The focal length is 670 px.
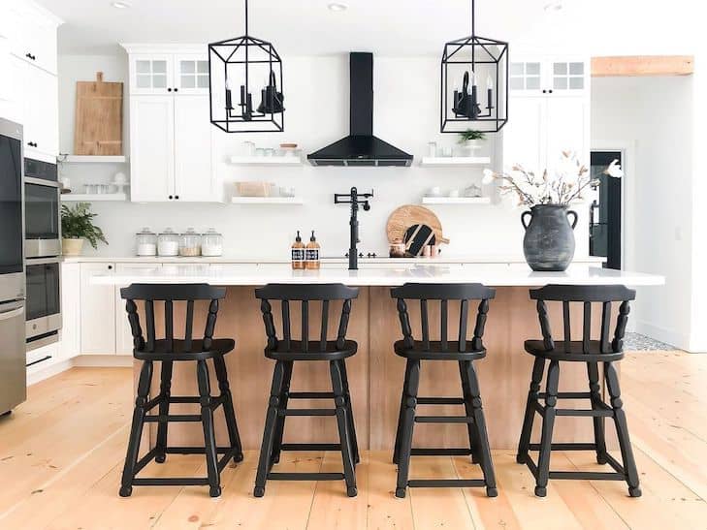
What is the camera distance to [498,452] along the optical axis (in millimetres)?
3406

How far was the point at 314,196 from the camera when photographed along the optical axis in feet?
20.6

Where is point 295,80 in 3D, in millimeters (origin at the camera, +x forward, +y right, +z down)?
(6274, -548, -1735)

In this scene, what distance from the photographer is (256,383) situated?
11.2 ft

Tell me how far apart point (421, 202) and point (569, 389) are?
10.3 feet

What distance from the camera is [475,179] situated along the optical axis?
20.6ft

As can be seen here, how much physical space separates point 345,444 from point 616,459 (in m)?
1.45

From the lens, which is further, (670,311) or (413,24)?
(670,311)

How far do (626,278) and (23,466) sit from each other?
119 inches

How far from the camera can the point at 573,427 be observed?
135 inches

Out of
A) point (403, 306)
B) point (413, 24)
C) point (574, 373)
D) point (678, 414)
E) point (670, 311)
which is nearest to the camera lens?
point (403, 306)

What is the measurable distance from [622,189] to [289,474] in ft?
19.7

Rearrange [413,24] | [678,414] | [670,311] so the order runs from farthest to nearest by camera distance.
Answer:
1. [670,311]
2. [413,24]
3. [678,414]

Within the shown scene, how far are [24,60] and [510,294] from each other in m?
3.87

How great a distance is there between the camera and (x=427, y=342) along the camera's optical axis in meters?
2.83

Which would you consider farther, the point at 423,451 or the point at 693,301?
the point at 693,301

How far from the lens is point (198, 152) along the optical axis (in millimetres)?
5915

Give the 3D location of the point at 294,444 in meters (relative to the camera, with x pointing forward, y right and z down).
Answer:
(3.28, -0.29, 0.88)

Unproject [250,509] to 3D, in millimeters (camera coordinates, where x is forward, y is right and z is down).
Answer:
(2723, -420, 999)

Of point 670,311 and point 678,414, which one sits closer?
point 678,414

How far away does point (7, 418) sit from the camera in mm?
4091

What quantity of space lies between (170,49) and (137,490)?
164 inches

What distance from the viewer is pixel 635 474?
286 centimetres
